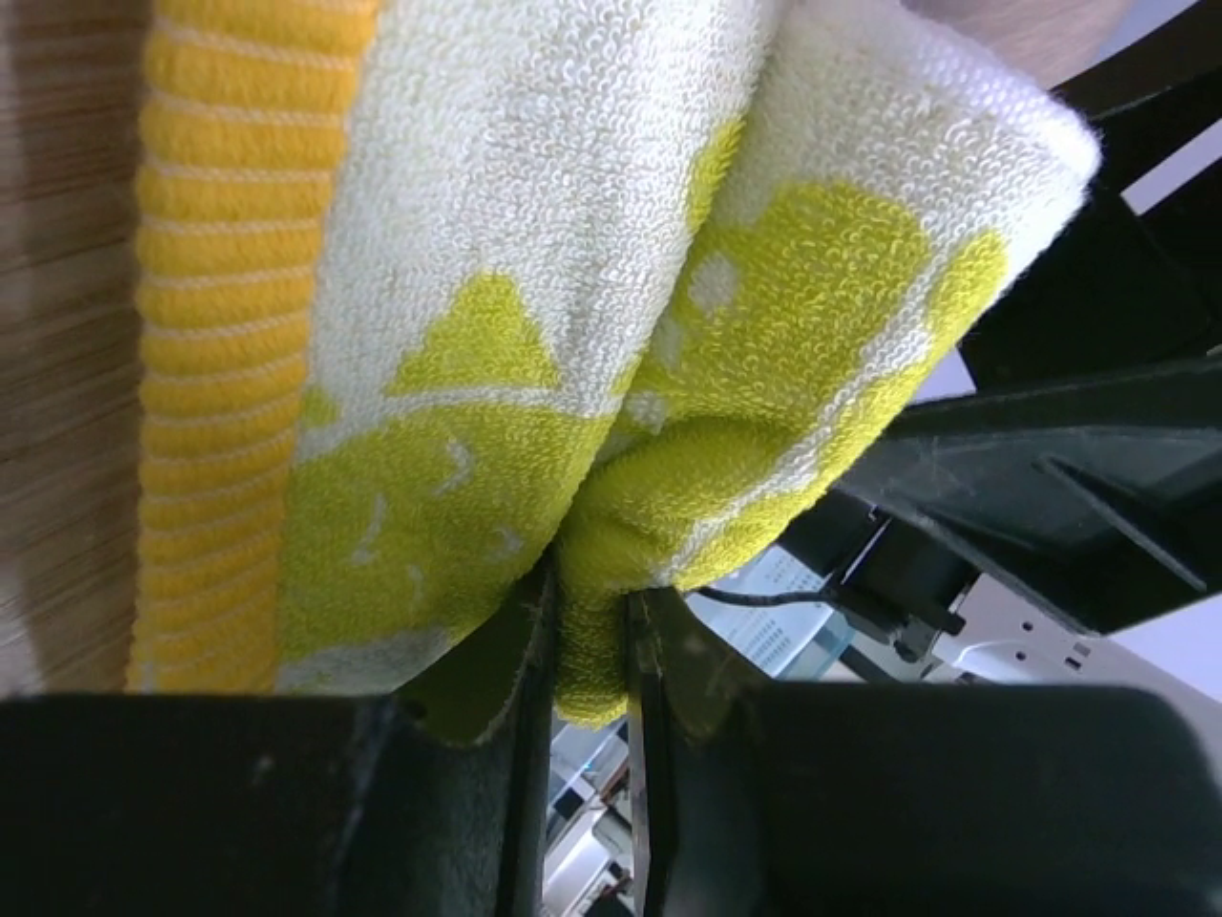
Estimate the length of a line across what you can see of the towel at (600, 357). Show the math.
True size: about 10.0 cm
Opposite edges: (142, 349), (931, 364)
Apparent size = sqrt((931 - 142)^2 + (364 - 349)^2) = 789 px
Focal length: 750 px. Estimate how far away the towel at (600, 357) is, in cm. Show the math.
Distance = focal length * true size / apparent size = 750 * 10.0 / 789 = 9.5 cm
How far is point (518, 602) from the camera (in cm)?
10.5
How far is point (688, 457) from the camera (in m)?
0.12
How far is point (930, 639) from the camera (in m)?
0.47
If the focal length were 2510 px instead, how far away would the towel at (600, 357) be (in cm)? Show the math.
Distance = focal length * true size / apparent size = 2510 * 10.0 / 789 = 31.8 cm
